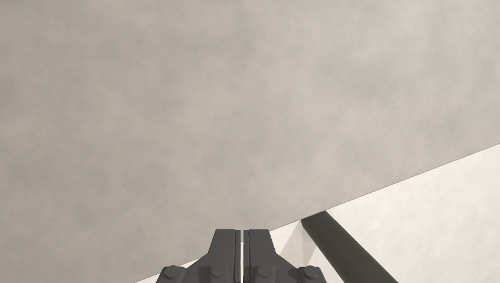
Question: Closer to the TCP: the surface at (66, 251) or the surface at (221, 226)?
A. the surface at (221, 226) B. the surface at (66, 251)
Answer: A. the surface at (221, 226)

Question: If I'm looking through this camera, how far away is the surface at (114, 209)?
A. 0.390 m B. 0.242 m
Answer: A. 0.390 m

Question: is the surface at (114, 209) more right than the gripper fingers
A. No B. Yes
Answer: A. No

